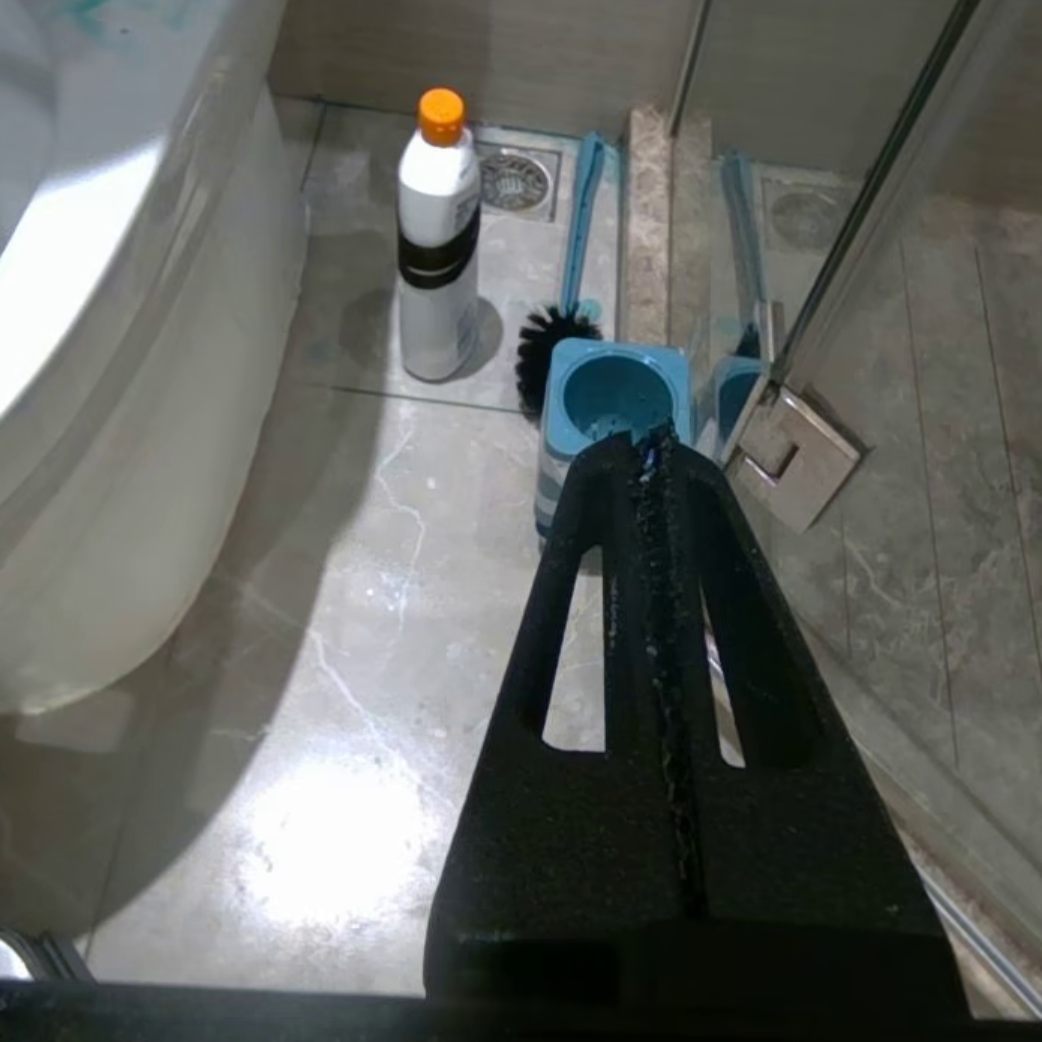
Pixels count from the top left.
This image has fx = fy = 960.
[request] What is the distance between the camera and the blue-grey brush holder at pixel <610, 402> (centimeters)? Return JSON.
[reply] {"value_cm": 73.1}
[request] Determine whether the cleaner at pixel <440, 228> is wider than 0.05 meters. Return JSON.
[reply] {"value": true}
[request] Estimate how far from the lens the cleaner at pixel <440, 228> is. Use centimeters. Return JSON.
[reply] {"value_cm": 72.4}
